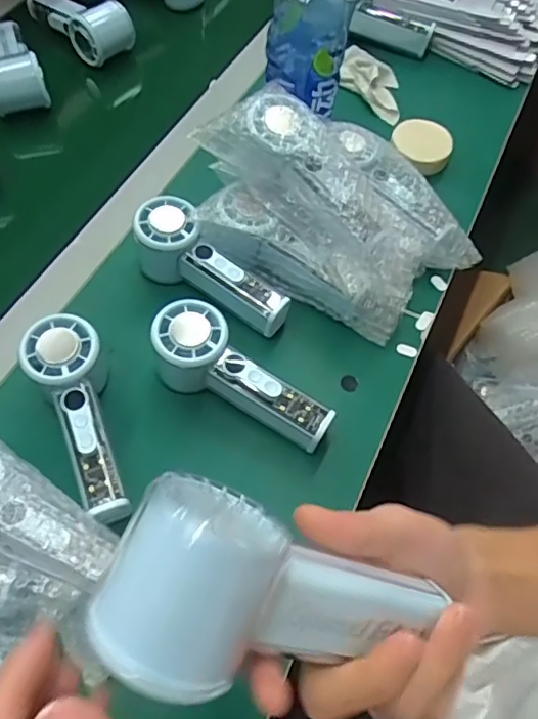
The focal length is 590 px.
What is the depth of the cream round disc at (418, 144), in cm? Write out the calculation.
Edges: (400, 121), (446, 166)
Real size: about 6.9 cm
Size in the image = sqrt((446 - 400)^2 + (166 - 121)^2) = 64 px
Distance = focal length * real size / size in the image = 590 * 6.9 / 64 = 63.6 cm
